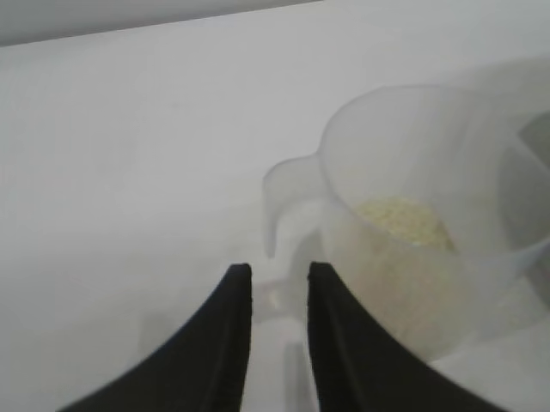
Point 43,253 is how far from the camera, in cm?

Depth: 19.9 cm.

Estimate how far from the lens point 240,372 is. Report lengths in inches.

It's roughly 3.9 in from the lens.

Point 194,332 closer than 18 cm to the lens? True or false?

True.

